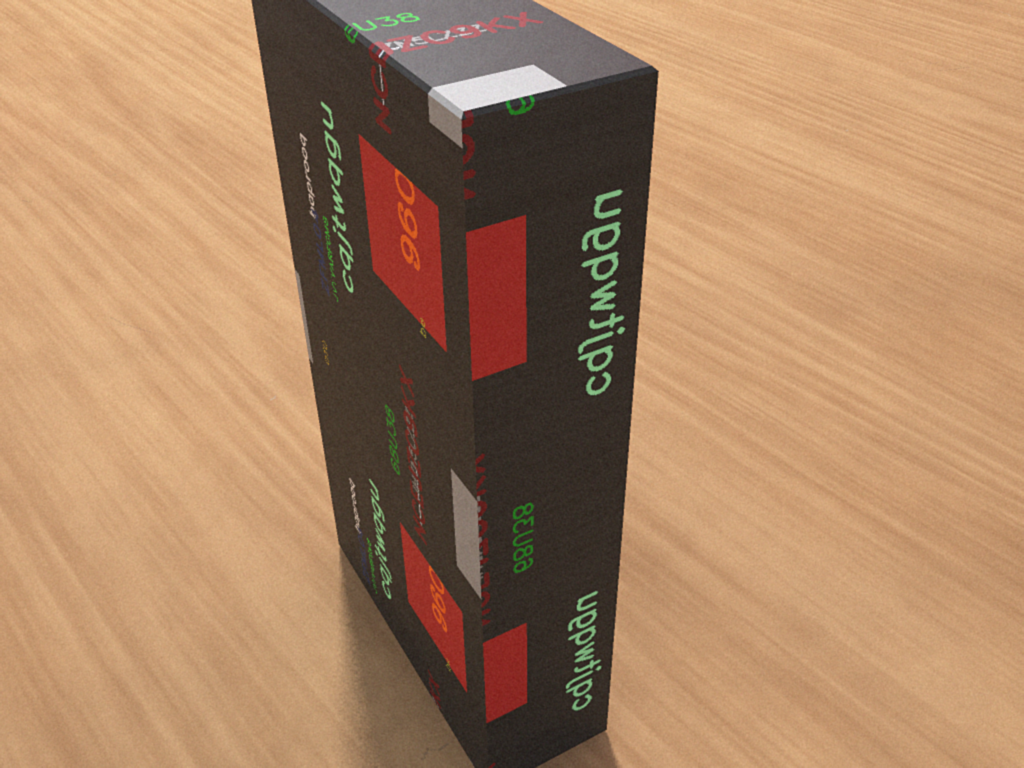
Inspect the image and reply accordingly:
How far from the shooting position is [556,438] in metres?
0.20

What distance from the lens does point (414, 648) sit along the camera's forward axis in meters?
0.28

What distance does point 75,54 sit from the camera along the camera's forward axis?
25.98 inches

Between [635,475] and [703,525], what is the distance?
3.0 cm

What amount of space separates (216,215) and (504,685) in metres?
0.33

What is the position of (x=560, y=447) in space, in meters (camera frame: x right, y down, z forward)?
(0.009, 0.012, 0.202)

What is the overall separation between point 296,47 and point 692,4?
57.6cm

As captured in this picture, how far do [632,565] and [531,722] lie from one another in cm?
7.9

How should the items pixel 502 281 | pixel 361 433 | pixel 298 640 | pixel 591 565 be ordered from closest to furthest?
pixel 502 281 → pixel 591 565 → pixel 361 433 → pixel 298 640

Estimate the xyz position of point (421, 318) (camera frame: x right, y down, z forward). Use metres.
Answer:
(-0.017, -0.012, 0.193)

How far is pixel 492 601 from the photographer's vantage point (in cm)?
21.8

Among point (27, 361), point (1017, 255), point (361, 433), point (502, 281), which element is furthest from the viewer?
point (1017, 255)

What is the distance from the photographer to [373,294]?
0.21 m

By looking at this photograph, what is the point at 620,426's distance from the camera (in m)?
0.21

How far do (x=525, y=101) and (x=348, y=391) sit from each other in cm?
11.8

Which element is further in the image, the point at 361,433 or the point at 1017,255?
the point at 1017,255

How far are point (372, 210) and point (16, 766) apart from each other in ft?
0.59

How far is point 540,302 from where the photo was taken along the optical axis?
0.18 metres

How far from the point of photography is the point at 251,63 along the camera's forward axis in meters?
0.65

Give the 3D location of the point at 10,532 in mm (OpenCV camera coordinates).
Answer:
(-159, 47, 333)

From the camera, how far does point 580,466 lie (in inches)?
8.22

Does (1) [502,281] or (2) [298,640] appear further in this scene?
(2) [298,640]
